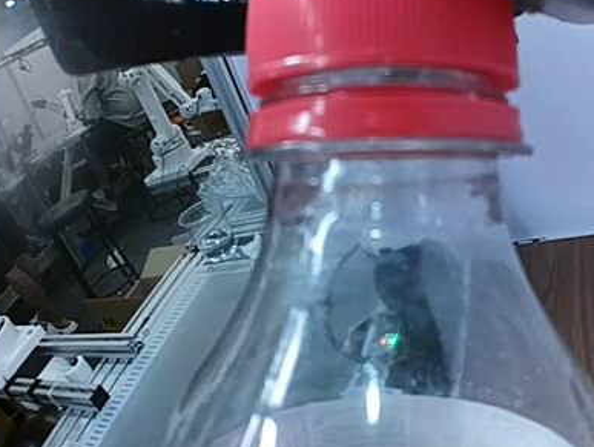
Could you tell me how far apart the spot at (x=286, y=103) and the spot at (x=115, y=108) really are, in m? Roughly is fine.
3.38m
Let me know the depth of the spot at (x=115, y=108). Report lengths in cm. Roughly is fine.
316cm
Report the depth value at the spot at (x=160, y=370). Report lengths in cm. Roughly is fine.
71cm
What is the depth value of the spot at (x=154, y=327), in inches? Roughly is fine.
32in
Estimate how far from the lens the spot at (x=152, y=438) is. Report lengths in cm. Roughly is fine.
60cm
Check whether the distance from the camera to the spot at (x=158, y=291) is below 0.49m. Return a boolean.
False
